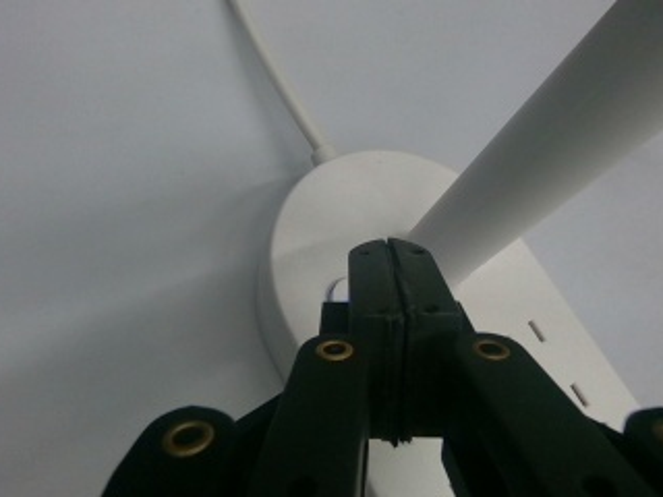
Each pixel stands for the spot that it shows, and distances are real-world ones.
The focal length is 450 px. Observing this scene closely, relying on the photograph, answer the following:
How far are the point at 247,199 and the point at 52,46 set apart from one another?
10.2 cm

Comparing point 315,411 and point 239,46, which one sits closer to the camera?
point 315,411

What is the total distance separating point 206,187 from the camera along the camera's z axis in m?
0.176

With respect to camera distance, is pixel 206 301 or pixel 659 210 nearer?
pixel 206 301

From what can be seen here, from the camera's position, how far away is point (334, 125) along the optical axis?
0.689ft

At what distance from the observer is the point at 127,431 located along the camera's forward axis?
133mm

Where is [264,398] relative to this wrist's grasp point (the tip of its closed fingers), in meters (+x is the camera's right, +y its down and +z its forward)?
(-0.035, 0.042, 0.034)

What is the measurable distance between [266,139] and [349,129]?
0.041 meters

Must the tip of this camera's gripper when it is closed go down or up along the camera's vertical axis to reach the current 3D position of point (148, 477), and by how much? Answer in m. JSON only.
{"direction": "down", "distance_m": 0.018}

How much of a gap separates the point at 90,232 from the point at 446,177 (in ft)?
0.426

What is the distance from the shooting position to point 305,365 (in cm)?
6.8

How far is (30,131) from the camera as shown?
0.166m

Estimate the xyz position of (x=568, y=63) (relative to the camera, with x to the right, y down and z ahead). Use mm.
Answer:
(43, -33, 79)

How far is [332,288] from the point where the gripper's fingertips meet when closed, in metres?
0.028

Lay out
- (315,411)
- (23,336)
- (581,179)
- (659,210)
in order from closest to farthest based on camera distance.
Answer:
(315,411), (581,179), (23,336), (659,210)

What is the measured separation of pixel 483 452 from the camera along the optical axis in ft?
0.205

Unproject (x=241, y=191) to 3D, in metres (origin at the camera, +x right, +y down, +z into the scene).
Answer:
(-0.036, -0.023, 0.179)

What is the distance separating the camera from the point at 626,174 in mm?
260

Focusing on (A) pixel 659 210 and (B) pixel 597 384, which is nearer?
(B) pixel 597 384

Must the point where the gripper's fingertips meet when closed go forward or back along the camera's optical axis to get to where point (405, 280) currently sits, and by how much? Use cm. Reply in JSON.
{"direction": "back", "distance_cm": 2.7}

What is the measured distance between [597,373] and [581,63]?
0.116 metres

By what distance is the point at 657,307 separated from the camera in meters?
0.220

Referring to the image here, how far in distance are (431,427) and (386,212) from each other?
9.0 centimetres

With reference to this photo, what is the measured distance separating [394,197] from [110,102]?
0.390 ft

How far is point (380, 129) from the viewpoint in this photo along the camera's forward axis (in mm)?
217

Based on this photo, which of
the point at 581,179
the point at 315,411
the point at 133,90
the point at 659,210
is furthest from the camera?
the point at 659,210

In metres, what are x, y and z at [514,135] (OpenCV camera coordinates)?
(0.038, -0.023, 0.092)
